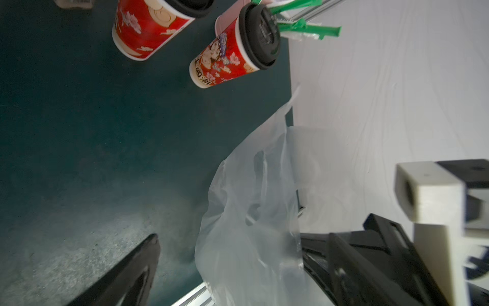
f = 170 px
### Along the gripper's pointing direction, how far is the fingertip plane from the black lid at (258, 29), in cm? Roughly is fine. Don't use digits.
twenty-one centimetres

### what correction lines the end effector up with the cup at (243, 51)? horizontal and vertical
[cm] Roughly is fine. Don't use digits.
zero centimetres to the right and nine centimetres up

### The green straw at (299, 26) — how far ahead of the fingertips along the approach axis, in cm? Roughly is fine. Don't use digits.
twenty-nine centimetres

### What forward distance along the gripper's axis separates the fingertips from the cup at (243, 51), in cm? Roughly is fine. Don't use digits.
twenty-one centimetres

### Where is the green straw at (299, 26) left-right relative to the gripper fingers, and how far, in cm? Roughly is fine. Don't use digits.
ten centimetres to the right

